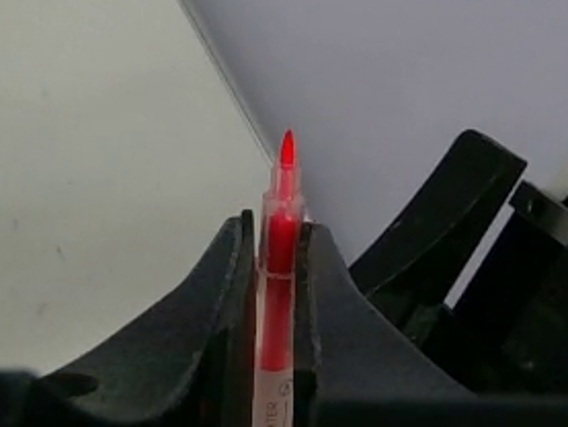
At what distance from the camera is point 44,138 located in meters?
0.62

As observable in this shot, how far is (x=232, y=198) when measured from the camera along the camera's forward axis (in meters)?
0.75

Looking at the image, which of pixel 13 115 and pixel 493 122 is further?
pixel 493 122

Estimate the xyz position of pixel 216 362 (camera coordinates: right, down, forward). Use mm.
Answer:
(-7, 15, 85)

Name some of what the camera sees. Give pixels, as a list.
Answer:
- red pen (269, 323)

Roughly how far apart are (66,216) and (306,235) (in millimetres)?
505

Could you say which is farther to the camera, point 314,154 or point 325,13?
point 314,154

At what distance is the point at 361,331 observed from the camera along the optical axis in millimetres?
94

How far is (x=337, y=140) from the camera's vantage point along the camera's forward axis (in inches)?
32.52

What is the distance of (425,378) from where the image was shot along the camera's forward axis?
0.08 meters

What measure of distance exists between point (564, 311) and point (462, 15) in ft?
1.80

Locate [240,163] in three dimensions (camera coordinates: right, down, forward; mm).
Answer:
(-41, -49, 778)

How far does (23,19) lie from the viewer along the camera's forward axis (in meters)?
0.66

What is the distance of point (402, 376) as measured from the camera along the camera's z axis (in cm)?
8.2

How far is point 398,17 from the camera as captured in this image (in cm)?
75.1

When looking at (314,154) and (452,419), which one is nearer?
(452,419)

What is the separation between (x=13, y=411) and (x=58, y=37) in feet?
2.25

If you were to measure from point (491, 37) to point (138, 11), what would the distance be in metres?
0.33
